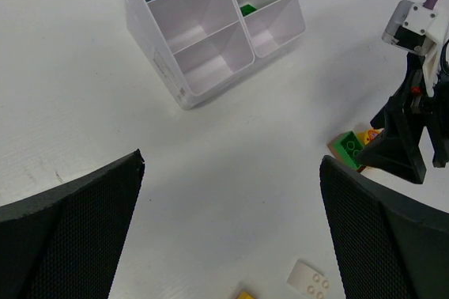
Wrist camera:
- fingertip-to-small green brick located at column 345, row 146 lateral offset: Right 154 mm
- fingertip distance (the white six-compartment plastic tray located at column 192, row 32): 323 mm
- gripper advance to level with the small green brick located at column 345, row 146: 178 mm
